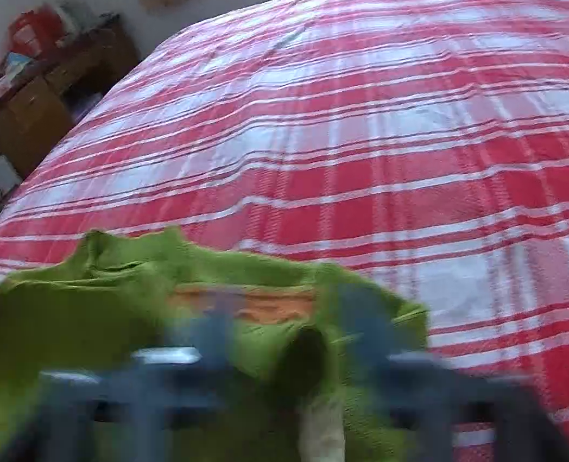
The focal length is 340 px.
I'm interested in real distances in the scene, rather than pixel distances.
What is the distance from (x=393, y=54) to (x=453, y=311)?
34.2 centimetres

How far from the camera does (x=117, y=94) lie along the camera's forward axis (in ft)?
2.228

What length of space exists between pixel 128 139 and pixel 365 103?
343 mm

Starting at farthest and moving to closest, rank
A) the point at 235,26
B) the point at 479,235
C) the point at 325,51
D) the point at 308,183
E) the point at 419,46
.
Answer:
the point at 235,26 > the point at 325,51 > the point at 419,46 > the point at 308,183 > the point at 479,235

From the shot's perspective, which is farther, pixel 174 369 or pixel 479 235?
pixel 479 235

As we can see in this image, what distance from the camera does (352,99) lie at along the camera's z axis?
31.7cm

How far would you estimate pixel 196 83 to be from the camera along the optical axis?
1.674ft

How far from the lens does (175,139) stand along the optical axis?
38.5 centimetres

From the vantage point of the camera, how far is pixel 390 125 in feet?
0.881

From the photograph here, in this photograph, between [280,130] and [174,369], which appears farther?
[280,130]

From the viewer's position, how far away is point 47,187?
1.434 ft

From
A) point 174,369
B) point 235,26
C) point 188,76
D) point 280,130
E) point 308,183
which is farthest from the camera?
point 235,26

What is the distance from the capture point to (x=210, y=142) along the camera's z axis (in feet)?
1.140

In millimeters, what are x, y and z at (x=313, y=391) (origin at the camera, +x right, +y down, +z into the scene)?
(12, 70, 132)

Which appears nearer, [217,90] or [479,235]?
[479,235]

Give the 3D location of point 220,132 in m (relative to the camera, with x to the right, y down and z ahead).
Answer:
(-0.071, -0.108, 0.353)

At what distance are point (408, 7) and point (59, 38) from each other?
2136 millimetres

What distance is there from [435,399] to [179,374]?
0.060 m

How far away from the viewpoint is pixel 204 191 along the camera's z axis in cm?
28.9

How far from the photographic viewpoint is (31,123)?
1.195m

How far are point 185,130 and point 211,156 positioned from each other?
0.098 meters

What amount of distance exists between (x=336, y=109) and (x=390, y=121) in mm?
61

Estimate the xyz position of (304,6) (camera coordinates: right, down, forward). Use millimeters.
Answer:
(51, -561, 698)
